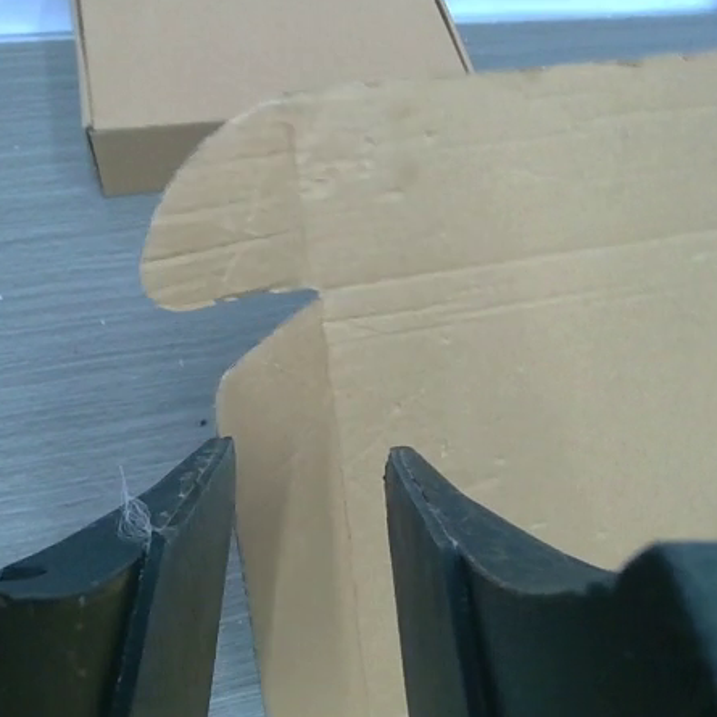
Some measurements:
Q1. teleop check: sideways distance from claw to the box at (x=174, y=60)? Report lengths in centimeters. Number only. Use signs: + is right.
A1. -8.8

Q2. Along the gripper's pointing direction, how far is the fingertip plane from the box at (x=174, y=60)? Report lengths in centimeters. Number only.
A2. 33.1

